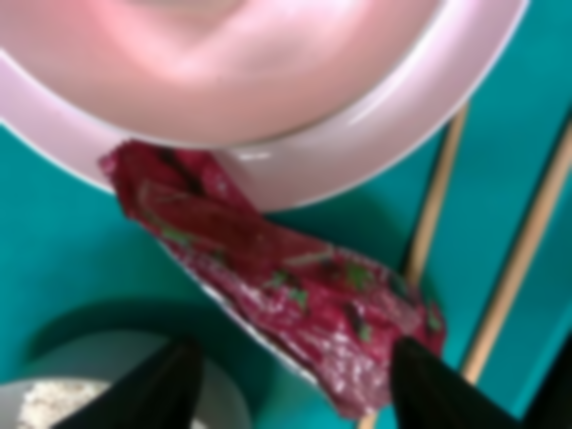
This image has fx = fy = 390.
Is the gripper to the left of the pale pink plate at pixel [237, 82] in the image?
no
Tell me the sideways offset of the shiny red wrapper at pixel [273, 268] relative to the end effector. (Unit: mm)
left: 6
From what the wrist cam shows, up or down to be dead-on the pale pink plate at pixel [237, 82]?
up
